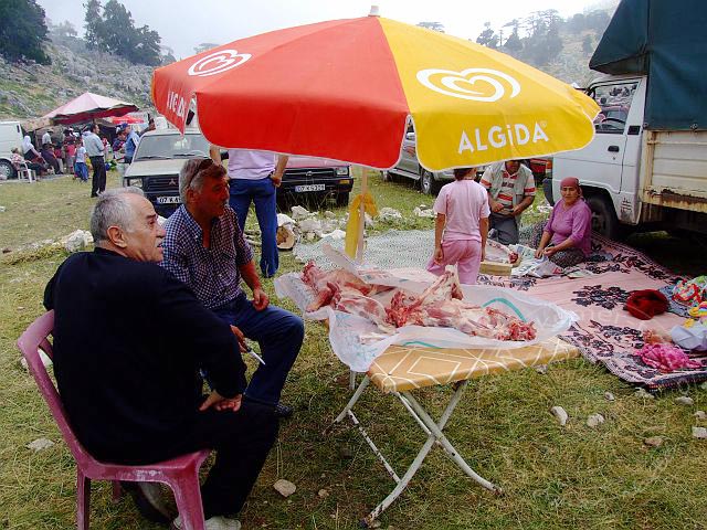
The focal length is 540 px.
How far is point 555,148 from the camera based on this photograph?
2.03 meters

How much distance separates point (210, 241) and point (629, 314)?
13.1 ft

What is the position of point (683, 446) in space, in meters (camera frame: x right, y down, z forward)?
(1.91, 1.05, 3.11)

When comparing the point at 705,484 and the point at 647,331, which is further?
the point at 647,331

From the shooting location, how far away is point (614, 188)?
6371mm

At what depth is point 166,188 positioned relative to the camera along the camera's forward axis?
847 cm

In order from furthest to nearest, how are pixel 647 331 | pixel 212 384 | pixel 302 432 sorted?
pixel 647 331 → pixel 302 432 → pixel 212 384

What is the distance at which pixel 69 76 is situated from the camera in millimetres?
62281

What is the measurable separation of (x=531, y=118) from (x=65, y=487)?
2947 mm

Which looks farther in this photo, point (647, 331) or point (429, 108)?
point (647, 331)

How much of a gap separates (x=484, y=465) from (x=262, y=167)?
3740 millimetres

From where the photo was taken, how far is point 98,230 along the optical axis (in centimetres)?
208

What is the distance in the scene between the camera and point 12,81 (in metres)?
50.9

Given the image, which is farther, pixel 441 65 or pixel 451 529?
pixel 451 529

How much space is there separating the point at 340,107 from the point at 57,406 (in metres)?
1.59

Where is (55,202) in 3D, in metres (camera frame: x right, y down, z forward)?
(-7.50, -1.57, 13.48)

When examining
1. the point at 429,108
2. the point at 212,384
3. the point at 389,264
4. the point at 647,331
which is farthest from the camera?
the point at 389,264

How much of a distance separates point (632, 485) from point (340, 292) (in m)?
1.83

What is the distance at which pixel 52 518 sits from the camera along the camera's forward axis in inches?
104

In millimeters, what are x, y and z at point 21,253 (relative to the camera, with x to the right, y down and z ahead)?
(-4763, -166, 7680)

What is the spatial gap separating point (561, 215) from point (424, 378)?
4801mm

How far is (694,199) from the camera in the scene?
17.5 ft

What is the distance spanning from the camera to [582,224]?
6.17 metres
